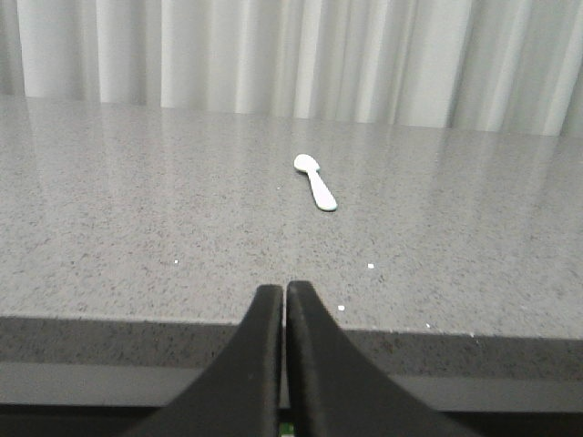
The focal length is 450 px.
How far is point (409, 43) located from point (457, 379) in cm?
71.9

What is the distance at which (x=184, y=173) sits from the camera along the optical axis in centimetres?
54.8

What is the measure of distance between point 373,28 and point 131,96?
1.596ft

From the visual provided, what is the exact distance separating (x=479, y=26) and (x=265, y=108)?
1.448ft

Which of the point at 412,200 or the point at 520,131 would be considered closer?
the point at 412,200

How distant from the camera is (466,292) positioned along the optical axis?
0.351 m

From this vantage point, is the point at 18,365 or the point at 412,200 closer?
the point at 18,365

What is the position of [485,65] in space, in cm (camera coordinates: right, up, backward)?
(40.5, 26.6, -90.0)

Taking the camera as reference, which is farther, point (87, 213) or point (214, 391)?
point (87, 213)

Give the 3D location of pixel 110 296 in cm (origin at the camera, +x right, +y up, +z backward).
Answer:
(-11.6, -6.6, -31.1)

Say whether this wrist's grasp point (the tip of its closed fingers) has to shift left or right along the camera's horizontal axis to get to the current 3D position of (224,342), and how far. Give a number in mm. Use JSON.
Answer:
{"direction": "left", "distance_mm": 37}

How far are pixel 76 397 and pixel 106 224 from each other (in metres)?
0.145

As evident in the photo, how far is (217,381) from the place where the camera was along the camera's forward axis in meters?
0.073

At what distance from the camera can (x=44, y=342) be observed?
0.295m

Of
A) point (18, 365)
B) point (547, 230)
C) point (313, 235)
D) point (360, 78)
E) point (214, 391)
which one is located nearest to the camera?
point (214, 391)

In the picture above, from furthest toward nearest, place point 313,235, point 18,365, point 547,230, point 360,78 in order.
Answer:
point 360,78 → point 547,230 → point 313,235 → point 18,365

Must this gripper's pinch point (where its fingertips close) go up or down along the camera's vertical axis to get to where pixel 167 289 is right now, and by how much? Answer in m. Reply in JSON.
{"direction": "down", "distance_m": 0.034}

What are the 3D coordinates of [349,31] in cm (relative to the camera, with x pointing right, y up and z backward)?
(13.3, 32.5, -87.8)

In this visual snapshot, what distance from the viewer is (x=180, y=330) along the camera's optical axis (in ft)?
0.969

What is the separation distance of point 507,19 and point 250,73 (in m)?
0.493

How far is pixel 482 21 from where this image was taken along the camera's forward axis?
0.873 metres

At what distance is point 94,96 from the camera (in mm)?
908

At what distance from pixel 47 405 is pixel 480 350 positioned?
30.5 centimetres

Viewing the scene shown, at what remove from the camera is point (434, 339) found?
30.6cm

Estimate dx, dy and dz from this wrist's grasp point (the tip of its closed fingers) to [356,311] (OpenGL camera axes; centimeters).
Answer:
(5.3, -4.9, -19.7)

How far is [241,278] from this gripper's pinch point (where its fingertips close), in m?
0.227

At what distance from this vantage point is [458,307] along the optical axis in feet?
1.093
